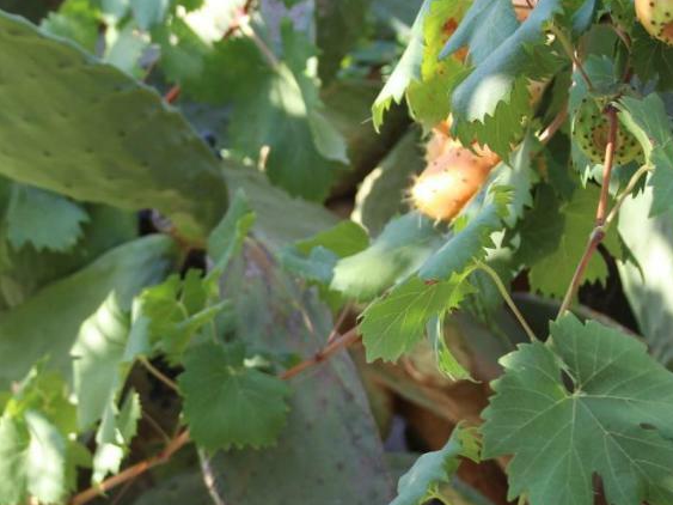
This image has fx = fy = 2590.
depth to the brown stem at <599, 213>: 140 cm
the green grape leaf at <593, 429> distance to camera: 133 cm
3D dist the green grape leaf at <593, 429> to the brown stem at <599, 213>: 13 cm
